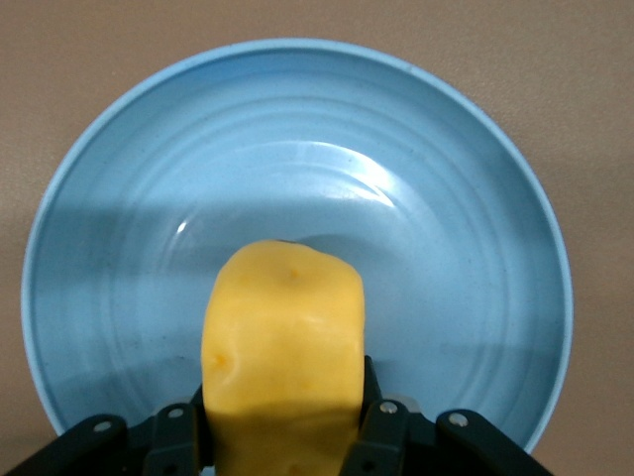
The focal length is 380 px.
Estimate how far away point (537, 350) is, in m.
0.140
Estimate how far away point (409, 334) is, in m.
0.156
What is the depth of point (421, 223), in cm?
14.9
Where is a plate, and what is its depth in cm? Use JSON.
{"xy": [331, 146], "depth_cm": 14.6}
